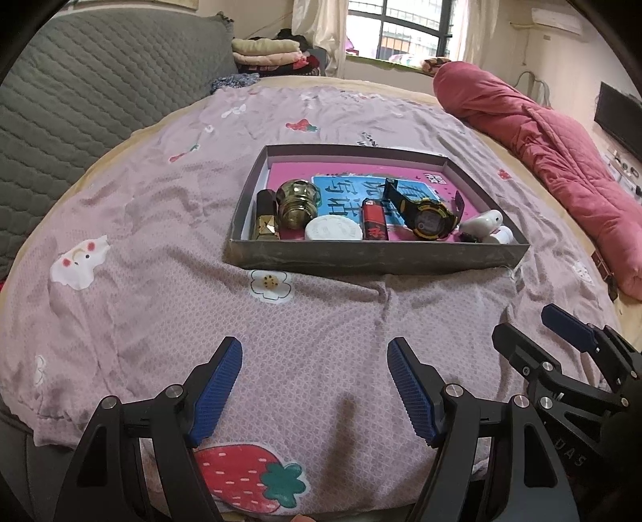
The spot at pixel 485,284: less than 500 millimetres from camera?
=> yep
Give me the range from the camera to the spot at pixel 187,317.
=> about 166 millimetres
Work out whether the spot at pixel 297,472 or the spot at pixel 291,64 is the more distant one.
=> the spot at pixel 291,64
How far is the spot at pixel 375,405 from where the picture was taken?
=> about 141 millimetres
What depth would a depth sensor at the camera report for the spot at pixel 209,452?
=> about 113 millimetres
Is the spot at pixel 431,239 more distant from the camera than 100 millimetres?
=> yep
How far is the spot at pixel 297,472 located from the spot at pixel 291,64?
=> about 2054 millimetres
